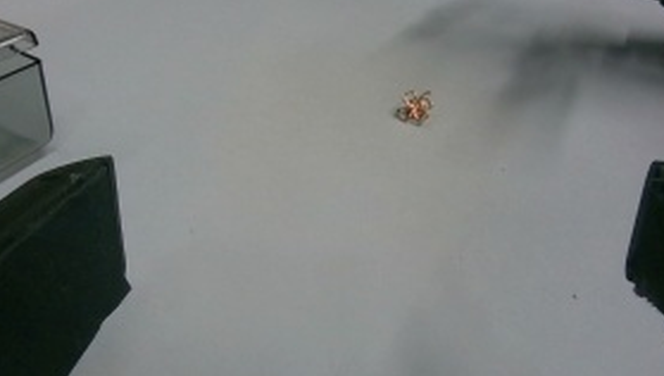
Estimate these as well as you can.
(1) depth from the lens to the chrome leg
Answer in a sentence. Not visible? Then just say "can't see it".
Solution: can't see it
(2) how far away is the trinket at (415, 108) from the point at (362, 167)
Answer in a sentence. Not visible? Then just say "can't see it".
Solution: They're about 5.8 cm apart.
